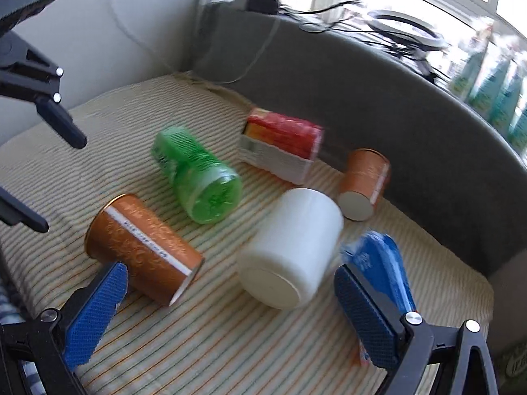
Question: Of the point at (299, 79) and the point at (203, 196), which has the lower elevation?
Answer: point at (203, 196)

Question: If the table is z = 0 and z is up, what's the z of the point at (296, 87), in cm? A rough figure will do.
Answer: 7

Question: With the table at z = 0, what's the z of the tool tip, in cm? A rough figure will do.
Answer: 10

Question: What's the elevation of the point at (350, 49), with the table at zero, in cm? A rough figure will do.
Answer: 18

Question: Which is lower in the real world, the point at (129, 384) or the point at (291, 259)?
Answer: point at (129, 384)

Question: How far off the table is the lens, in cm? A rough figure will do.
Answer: 22

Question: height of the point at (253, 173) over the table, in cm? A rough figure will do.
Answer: 0

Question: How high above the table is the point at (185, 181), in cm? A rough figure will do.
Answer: 5

